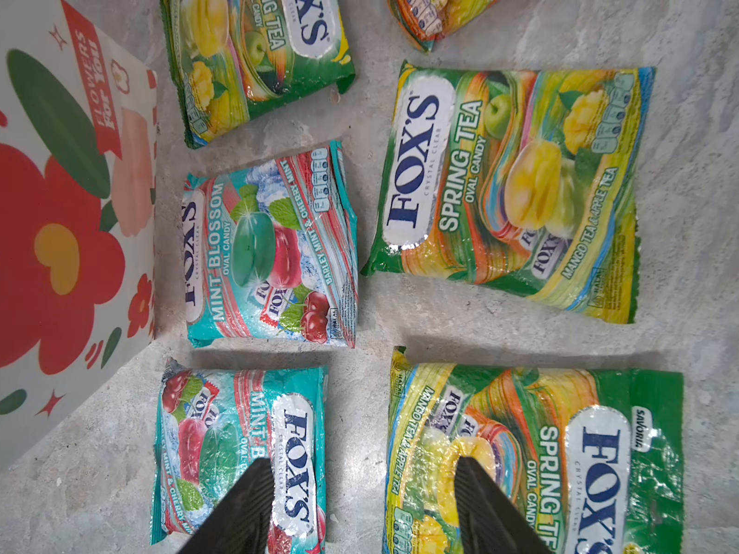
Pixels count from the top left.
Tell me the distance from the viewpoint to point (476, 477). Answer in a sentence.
It's roughly 7.8 centimeters from the lens.
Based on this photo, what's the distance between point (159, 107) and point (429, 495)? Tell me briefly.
About 37.4 centimeters apart.
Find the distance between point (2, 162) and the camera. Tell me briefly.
14.8 centimeters from the camera.
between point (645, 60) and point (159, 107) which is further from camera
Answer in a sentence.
Point (159, 107) sits farther back.
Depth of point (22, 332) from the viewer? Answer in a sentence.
It's about 15.8 centimeters away.
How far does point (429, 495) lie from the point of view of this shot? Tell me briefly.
18.1 centimeters or so.
